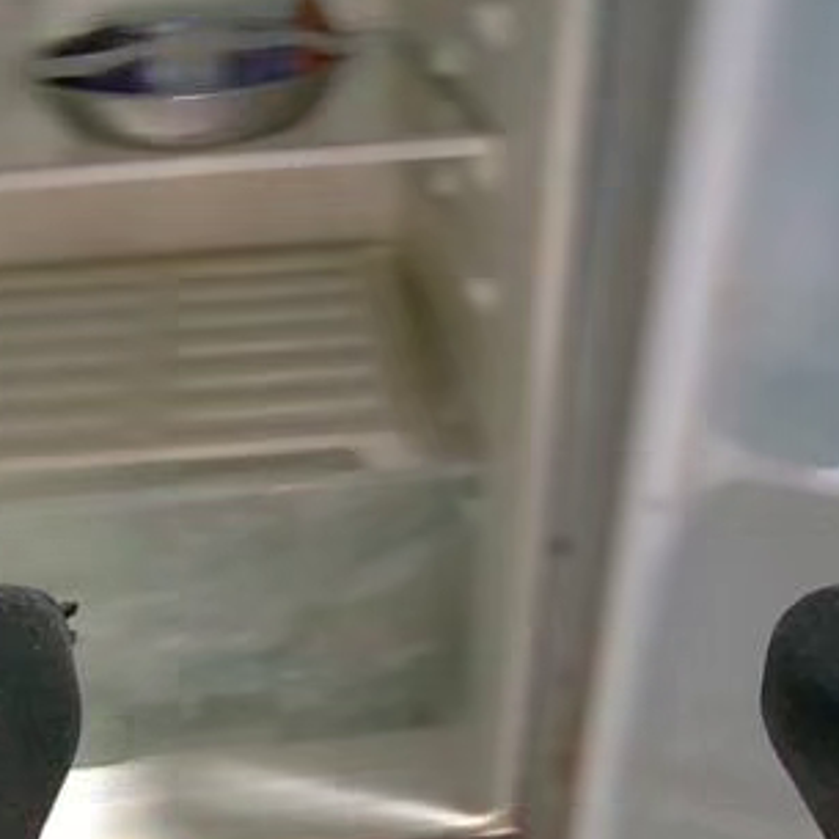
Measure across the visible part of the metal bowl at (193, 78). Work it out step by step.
Physical size ≈ 13.7 cm
Endpoints: (47, 96), (345, 60)
Apparent size = sqrt((345 - 47)^2 + (96 - 60)^2) = 300 px
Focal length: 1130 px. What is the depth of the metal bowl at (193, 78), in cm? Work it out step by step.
Depth = focal length * physical size / apparent size = 1130 * 13.7 / 300 = 51.6 cm
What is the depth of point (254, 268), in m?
0.806
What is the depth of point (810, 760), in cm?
9.7
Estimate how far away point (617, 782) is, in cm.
48.6
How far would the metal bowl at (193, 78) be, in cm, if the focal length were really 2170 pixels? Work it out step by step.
Depth = focal length * physical size / apparent size = 2170 * 13.7 / 300 = 99.1 cm
